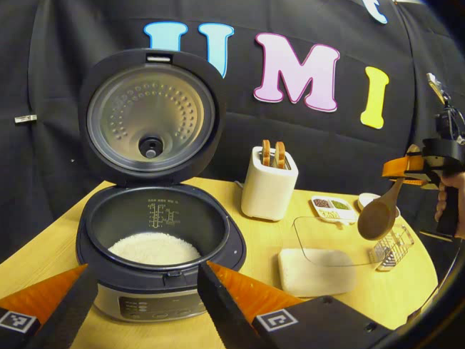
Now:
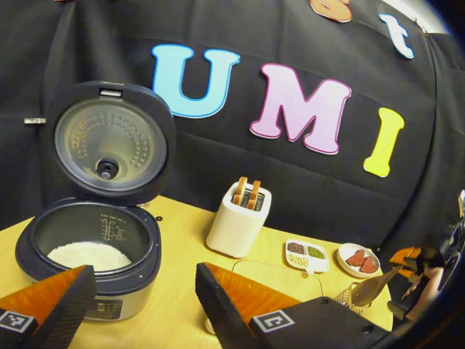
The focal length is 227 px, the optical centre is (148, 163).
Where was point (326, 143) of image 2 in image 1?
[325, 101]
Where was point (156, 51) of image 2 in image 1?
[148, 29]
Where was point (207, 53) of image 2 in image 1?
[202, 28]
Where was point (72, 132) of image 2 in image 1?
[107, 111]
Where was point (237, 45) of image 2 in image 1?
[229, 18]
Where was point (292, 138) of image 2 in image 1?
[293, 100]
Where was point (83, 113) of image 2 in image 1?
[122, 87]
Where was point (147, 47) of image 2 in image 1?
[139, 26]
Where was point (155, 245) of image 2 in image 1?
[229, 218]
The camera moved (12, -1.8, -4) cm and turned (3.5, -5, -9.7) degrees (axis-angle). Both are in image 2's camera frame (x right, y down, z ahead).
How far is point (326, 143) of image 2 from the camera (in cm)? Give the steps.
Same point in image 1: (325, 101)
Lens distortion: too large to triangulate
Depth by eye ≈ 62.5 cm
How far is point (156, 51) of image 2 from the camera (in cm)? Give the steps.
Same point in image 1: (148, 29)
Lens distortion: too large to triangulate
Depth by eye ≈ 78.9 cm
